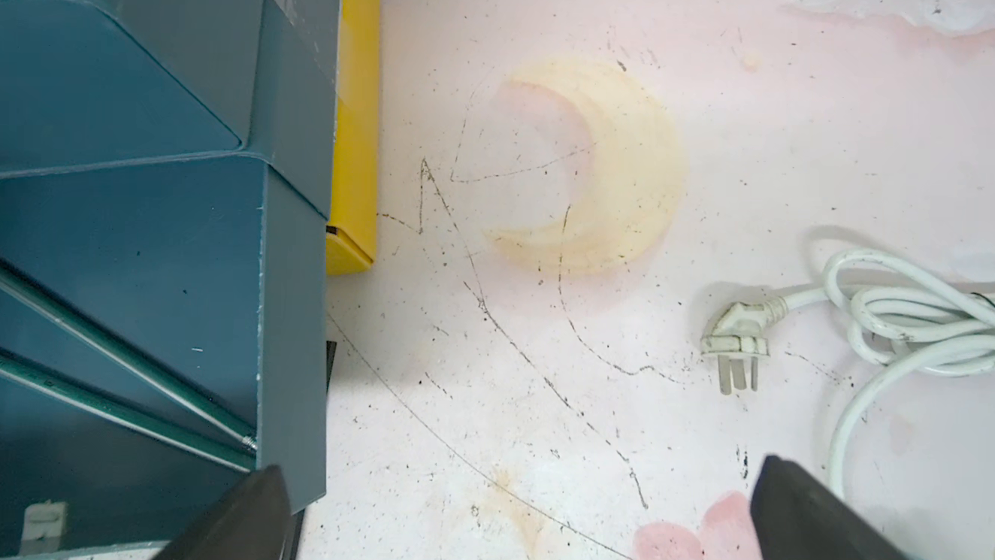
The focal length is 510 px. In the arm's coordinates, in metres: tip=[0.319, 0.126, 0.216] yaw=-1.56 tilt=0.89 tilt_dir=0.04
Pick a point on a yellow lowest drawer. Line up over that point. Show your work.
Yellow lowest drawer: pixel (358, 50)
Going straight down, the gripper lands at: (530, 467)
Gap right in the picture ≈ -0.105 m
Gap up in the picture ≈ 0.218 m
Picture right, in the arm's axes = (cos(yaw), sin(yaw)) = (cos(-1.56), sin(-1.56)) = (0.011, -1.000)
Picture up, in the arm's axes = (-sin(yaw), cos(yaw)) = (1.000, 0.011)
Move = gap right × picture right + gap up × picture up = -0.105 × (0.011, -1.000) + 0.218 × (1.000, 0.011) = (0.217, 0.107) m
Goal = tip + move = (0.319, 0.126) + (0.217, 0.107) = (0.536, 0.233) m
Distance to move = √(0.217² + 0.107²) = 0.242 m
Lined up already (within 0.02 m)? 0.242 ≥ 0.02, so no
